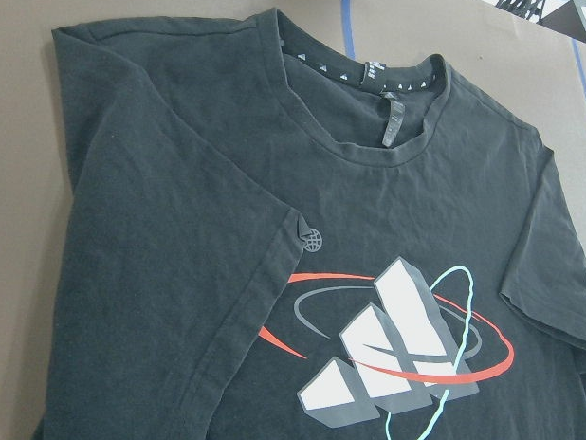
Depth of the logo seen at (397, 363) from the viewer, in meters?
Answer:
0.332
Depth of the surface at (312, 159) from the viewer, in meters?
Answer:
0.336
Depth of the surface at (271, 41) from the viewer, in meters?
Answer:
0.328
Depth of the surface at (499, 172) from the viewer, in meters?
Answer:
0.446
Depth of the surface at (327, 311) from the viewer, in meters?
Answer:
0.314
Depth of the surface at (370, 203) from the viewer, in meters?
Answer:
0.355
